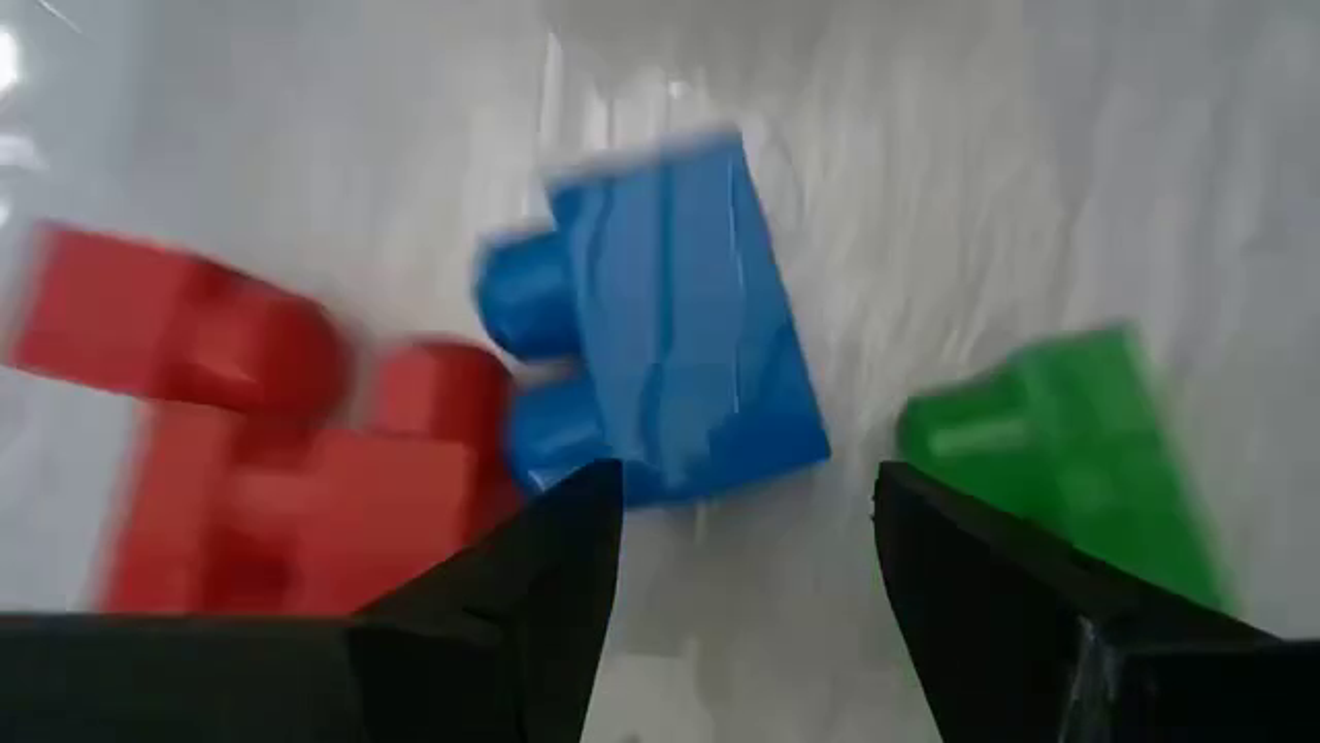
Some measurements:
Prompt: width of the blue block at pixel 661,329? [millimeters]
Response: ~53 millimeters

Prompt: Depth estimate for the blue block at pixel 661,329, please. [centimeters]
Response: ~11.9 centimeters

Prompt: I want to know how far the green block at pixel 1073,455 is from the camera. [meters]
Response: ~0.111 meters

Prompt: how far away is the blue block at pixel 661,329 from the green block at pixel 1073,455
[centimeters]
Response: ~7.3 centimeters

